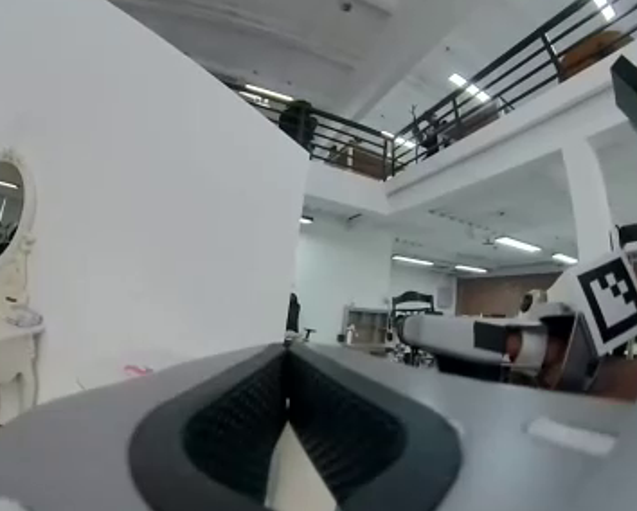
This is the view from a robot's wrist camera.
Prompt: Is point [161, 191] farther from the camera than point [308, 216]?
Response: No

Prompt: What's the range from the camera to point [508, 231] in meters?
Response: 4.38

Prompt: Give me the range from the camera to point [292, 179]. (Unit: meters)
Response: 1.56

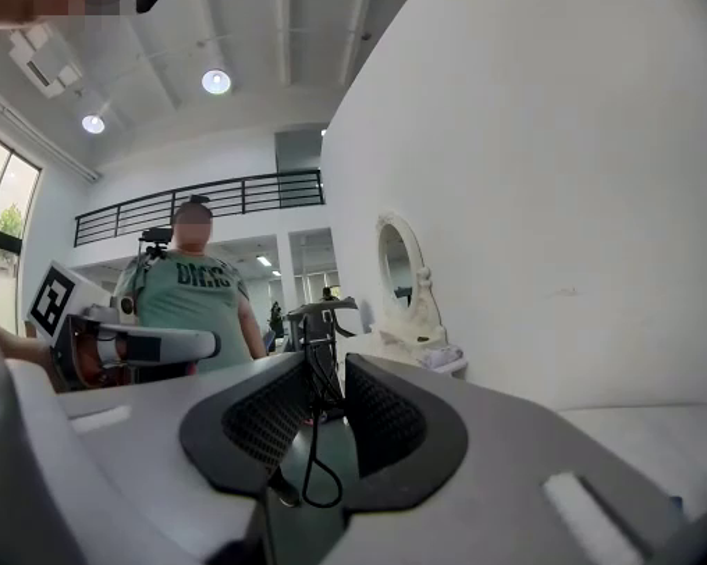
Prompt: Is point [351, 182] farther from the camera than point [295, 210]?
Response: No

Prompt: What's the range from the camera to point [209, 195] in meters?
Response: 3.33

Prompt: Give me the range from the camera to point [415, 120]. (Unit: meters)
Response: 0.82

